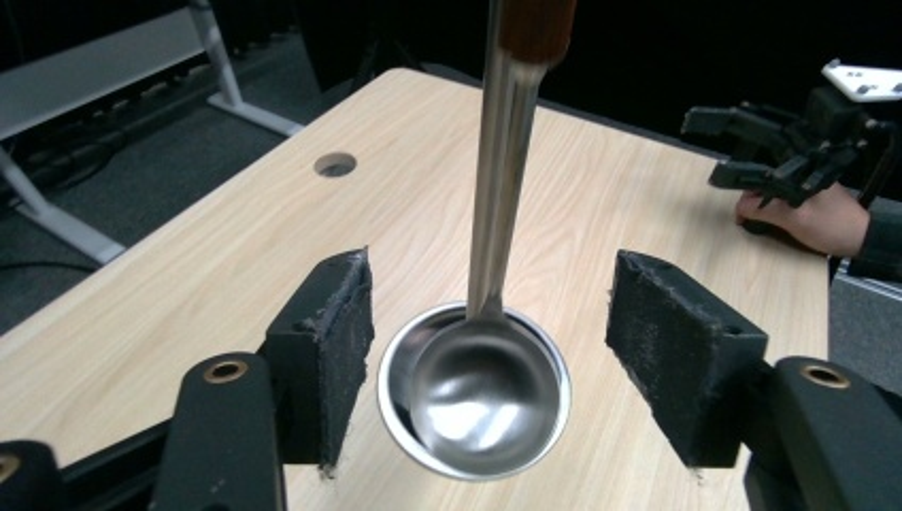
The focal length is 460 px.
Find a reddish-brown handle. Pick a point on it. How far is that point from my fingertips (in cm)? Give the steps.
Where the fingertips would meet: pixel (490, 286), depth ≈ 11.4 cm
Reddish-brown handle: pixel (539, 45), depth ≈ 11.1 cm
Ahead = object depth - fingertip depth = 11.1 - 11.4 = -0.3 cm
Right of the fingertips ≈ 1.2 cm
Down from the fingertips ≈ -5.8 cm
Straight-line distance = √(ahead² + right² + down²) = √((-0.3)² + 1.2² + (-5.8)²) = 5.9 cm
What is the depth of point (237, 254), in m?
0.449
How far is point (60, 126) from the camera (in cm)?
183.7
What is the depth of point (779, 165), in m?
0.426
